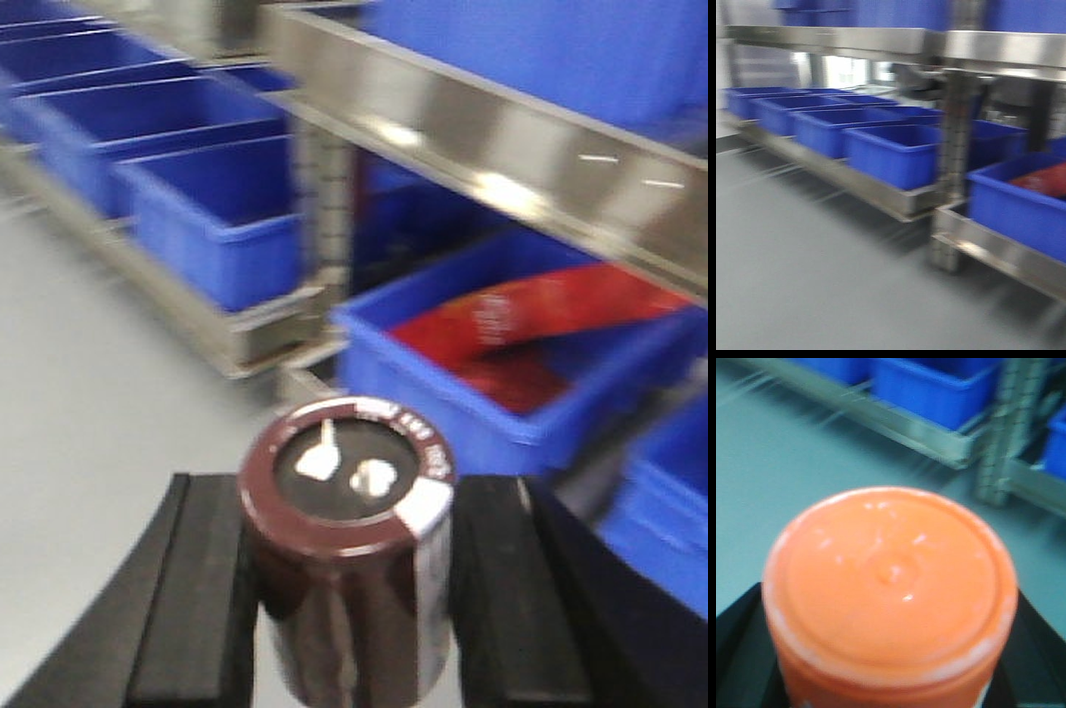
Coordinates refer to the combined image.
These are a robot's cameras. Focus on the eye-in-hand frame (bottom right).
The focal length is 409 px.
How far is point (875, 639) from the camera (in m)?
0.079
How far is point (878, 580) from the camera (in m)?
0.088
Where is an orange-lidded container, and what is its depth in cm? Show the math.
Pixel: (889, 575)
Opposite edges: (762, 597), (1017, 597)
Apparent span = 1017 − 762 = 255 px
Physical span ≈ 5.4 cm
Distance from the camera = focal length × physical span / apparent span = 409 × 5.4 / 255 = 8.7 cm
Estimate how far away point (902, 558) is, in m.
0.092
